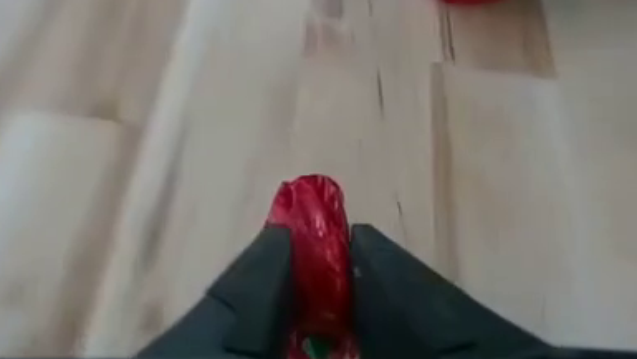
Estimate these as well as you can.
Q1. Tell me the distance between the spot at 364,88 and the spot at 282,154. Answer in m.
A1. 0.04m

Q2. Tell me the distance between the spot at 429,196 and the crinkly red pepper near 311,260. Answer in m.
A2. 0.07m

Q3. Tell me the distance between the spot at 343,306 and the spot at 533,288. Answer in m.
A3. 0.07m

Q4. Tell me the distance between the spot at 525,157 and the spot at 43,331. Answer in m.
A4. 0.14m

